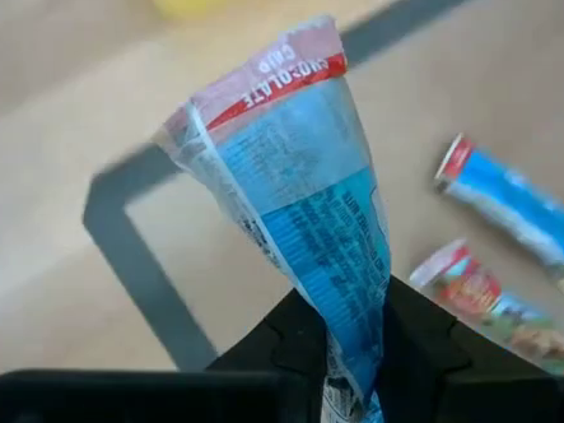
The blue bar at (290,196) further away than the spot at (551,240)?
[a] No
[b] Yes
[a]
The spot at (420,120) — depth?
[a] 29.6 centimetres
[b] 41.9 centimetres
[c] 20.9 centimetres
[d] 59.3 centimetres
[a]
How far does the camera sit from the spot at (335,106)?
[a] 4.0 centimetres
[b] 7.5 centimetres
[b]
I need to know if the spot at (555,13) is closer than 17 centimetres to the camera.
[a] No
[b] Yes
[a]
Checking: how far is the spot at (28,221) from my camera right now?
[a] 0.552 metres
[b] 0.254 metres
[b]
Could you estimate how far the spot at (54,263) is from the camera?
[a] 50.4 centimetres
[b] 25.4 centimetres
[b]
